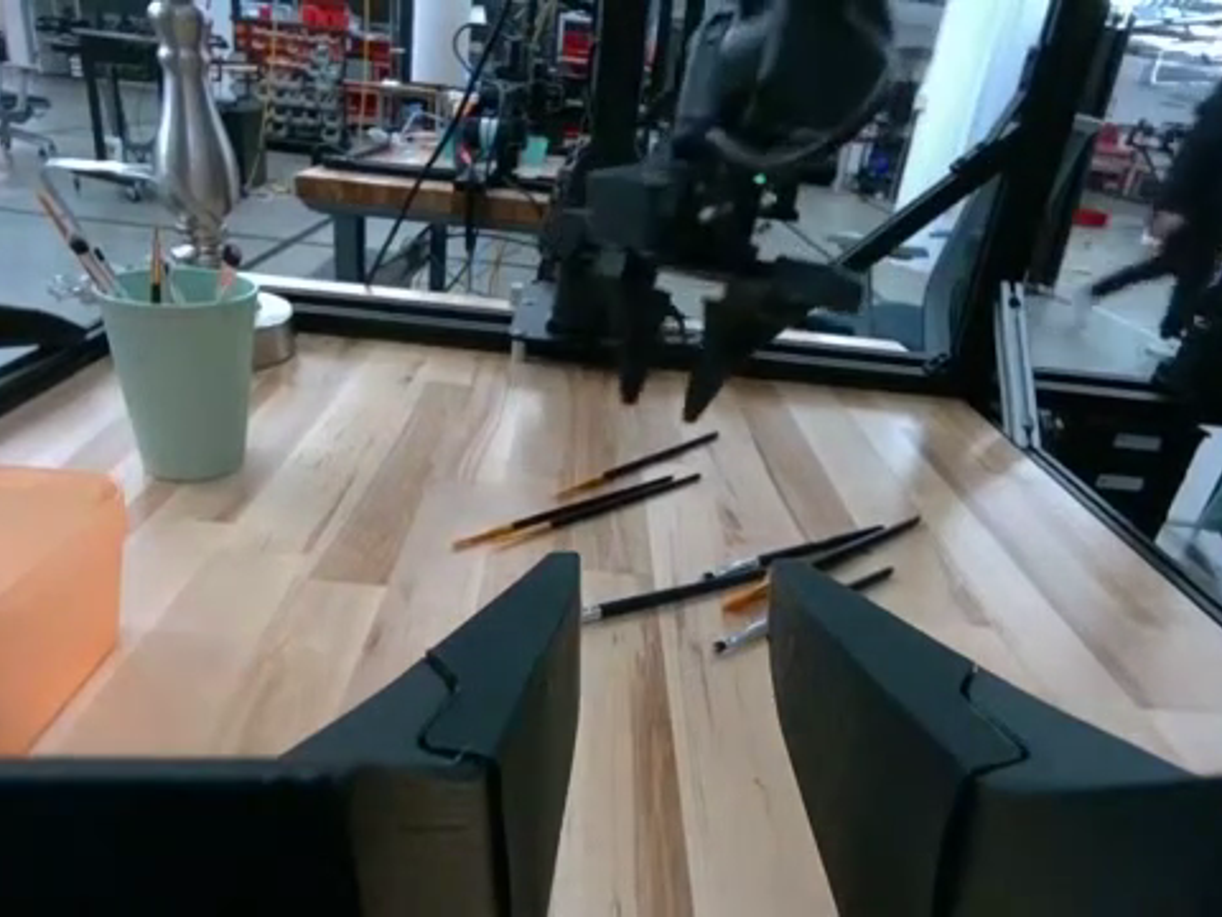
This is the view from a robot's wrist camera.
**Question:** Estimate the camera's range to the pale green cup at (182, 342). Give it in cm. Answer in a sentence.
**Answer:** Looking through the camera, the pale green cup at (182, 342) is about 43.5 cm away.

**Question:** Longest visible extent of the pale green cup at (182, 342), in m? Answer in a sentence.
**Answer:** The length of the pale green cup at (182, 342) is about 0.123 m.

